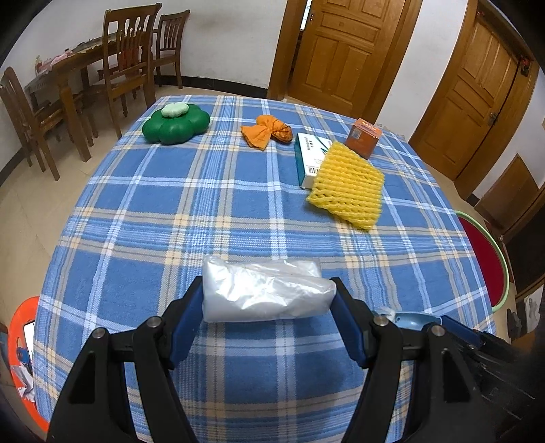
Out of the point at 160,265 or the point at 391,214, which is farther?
the point at 391,214

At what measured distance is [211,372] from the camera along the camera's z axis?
0.109m

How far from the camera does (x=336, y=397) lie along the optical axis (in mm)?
107

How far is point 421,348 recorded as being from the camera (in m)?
0.057

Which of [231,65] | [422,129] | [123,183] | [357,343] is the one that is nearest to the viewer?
[357,343]

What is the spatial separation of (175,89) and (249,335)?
94.40 inches

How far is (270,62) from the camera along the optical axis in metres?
1.400

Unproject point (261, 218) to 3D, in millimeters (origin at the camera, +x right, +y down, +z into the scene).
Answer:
(-8, -6, 190)

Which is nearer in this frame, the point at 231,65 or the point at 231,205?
the point at 231,205

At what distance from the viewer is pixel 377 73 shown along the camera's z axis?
4.162ft

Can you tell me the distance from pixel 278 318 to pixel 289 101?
2.083 meters

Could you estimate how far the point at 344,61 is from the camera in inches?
53.42

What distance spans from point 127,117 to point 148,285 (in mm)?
1871

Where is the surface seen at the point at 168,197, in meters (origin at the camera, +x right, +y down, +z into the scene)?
(-0.100, -0.028, 0.186)

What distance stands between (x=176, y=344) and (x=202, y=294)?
3.8cm

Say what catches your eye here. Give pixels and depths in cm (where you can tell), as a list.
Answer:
- crumpled clear plastic bag (265, 292)
- orange-rimmed bin (23, 341)
- yellow foam fruit net (345, 182)
- green flower-shaped container (175, 125): 22.2 cm
- small orange box (362, 138): 27.1 cm
- blue plaid tablecloth (204, 211): 18.5 cm

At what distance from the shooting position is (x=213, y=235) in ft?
0.563

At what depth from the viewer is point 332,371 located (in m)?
0.119
